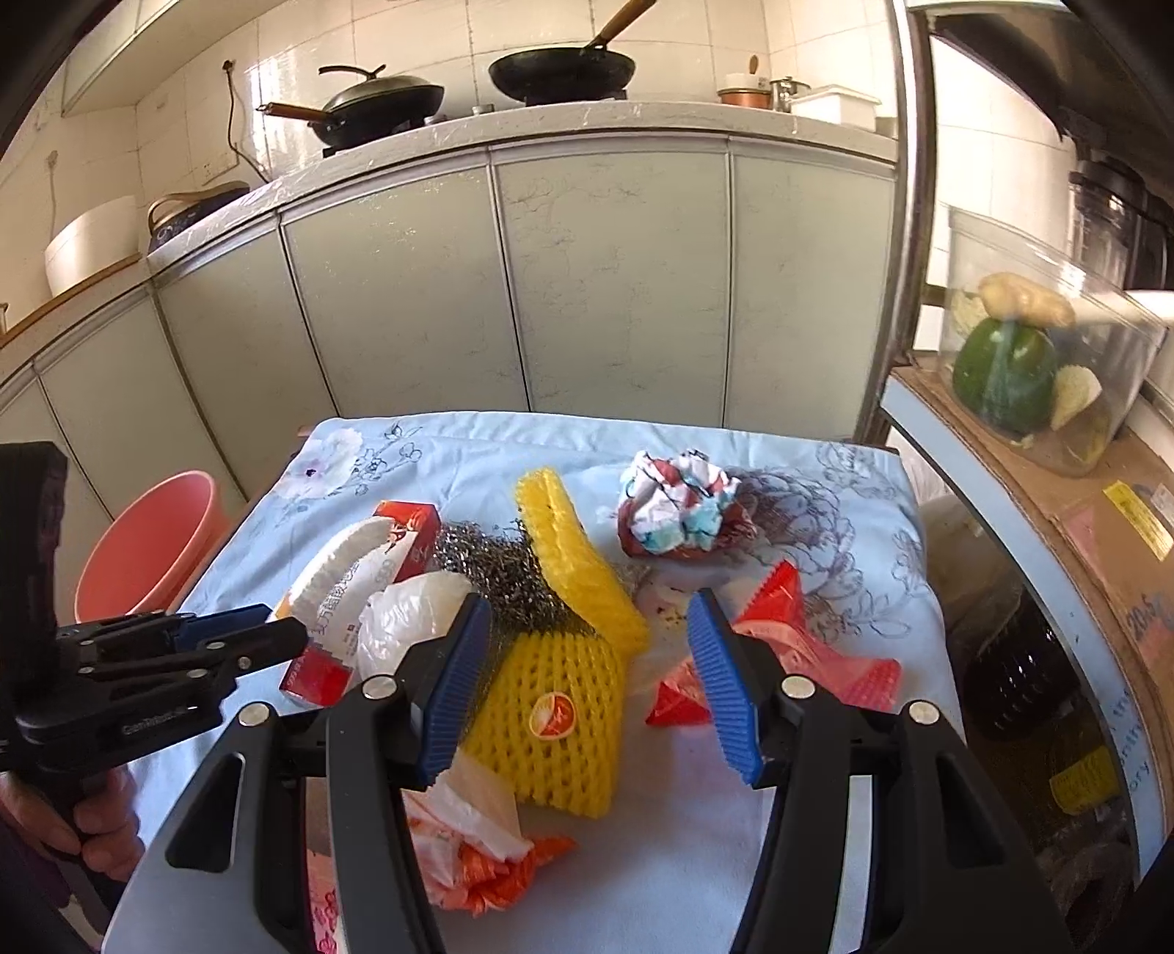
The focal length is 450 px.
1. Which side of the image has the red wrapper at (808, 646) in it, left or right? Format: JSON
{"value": "right"}
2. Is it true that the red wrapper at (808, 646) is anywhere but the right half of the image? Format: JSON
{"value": "no"}
